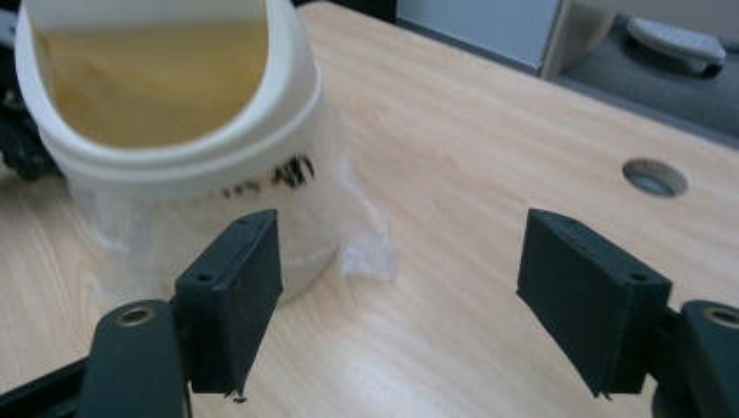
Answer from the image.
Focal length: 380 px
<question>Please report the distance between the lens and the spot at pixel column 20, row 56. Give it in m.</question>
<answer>0.155</answer>
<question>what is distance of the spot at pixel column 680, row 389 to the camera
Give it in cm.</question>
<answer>6.2</answer>
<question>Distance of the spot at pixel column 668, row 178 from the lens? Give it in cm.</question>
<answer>32.6</answer>
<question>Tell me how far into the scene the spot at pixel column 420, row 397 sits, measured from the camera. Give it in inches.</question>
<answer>8.4</answer>
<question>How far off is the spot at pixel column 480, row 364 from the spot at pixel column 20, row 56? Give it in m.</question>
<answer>0.270</answer>
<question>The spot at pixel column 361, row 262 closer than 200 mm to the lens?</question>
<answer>no</answer>
